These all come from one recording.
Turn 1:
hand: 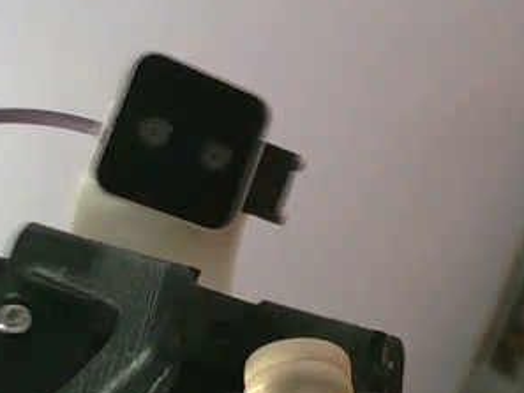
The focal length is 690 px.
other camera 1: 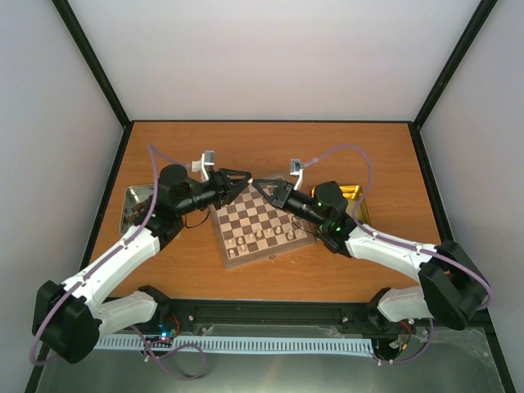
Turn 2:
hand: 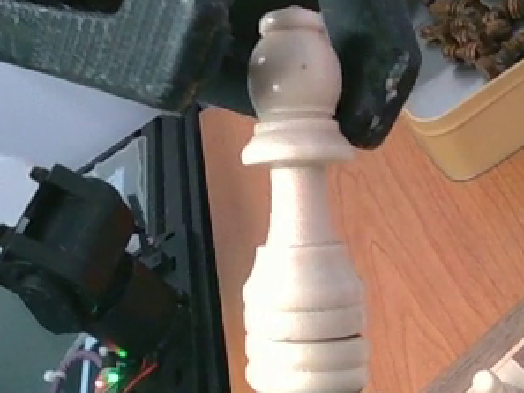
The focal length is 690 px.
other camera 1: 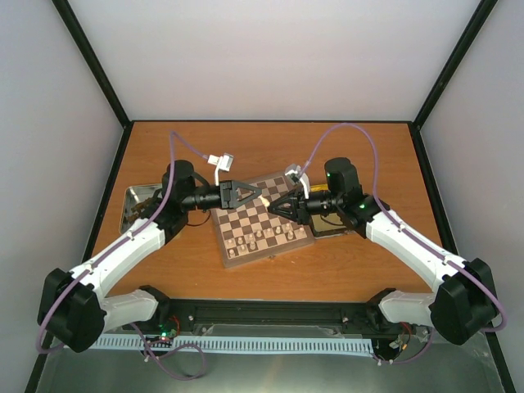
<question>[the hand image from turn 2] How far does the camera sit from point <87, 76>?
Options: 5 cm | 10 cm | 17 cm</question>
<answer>10 cm</answer>
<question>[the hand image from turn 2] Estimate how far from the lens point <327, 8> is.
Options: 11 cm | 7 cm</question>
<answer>11 cm</answer>
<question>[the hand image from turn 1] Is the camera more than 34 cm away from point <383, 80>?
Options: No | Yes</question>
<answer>Yes</answer>
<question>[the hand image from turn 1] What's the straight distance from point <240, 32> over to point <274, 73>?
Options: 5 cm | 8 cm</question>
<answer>5 cm</answer>
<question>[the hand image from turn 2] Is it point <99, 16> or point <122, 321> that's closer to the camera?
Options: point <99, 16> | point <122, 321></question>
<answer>point <99, 16></answer>
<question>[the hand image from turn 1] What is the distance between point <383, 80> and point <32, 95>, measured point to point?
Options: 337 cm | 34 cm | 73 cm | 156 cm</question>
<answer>34 cm</answer>
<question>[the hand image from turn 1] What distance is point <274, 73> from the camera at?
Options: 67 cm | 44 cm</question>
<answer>67 cm</answer>
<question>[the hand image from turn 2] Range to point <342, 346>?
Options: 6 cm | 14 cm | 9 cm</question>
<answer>9 cm</answer>
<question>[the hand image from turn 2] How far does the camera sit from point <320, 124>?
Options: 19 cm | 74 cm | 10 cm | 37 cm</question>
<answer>10 cm</answer>
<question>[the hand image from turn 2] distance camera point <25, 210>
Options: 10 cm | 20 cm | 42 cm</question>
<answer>42 cm</answer>
